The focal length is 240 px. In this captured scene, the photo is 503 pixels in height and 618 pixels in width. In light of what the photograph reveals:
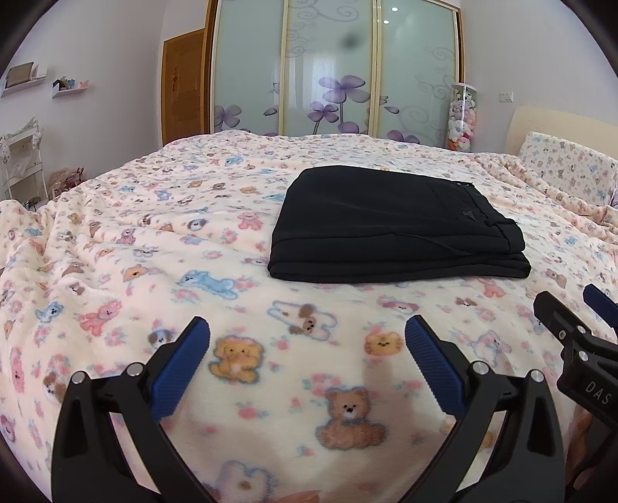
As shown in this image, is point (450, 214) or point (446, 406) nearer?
point (446, 406)

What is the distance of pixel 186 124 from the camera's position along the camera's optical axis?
2.454 meters

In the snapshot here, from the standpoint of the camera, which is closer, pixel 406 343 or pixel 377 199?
pixel 406 343

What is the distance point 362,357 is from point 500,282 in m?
0.198

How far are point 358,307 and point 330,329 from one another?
0.031m

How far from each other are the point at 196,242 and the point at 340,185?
0.191 m

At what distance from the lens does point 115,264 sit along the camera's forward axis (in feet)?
0.604

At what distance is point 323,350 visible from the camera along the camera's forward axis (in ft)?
0.432

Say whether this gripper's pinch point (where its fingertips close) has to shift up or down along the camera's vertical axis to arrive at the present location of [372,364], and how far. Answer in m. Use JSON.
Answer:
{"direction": "down", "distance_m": 0.029}

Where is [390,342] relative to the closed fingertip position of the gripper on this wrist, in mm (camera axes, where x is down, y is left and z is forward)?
(21, -52, 5)

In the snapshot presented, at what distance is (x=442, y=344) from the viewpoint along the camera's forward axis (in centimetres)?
8.0

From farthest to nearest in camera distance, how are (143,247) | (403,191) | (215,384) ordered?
(403,191), (143,247), (215,384)

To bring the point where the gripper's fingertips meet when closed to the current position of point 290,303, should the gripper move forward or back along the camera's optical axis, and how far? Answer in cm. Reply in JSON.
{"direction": "forward", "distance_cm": 4.0}

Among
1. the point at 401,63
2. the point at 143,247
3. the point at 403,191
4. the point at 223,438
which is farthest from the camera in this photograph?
the point at 401,63

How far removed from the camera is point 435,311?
16.3cm

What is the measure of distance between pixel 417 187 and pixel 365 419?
0.311 metres

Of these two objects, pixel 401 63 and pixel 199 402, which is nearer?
pixel 199 402

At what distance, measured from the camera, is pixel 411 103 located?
5.878ft

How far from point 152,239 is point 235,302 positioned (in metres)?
0.161

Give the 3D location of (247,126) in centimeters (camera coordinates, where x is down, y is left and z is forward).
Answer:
(-124.4, 59.6, 206.2)

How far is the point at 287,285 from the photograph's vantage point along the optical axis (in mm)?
191

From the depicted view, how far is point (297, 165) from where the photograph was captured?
0.563 m

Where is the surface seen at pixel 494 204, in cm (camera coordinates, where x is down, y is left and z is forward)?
(-12.0, -46.1, 44.4)

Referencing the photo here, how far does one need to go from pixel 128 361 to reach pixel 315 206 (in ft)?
0.740

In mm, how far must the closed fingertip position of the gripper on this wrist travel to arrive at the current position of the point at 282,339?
25

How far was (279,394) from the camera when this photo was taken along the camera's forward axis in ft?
0.345

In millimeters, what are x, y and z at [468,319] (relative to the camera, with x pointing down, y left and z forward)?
(52, -125, 149)
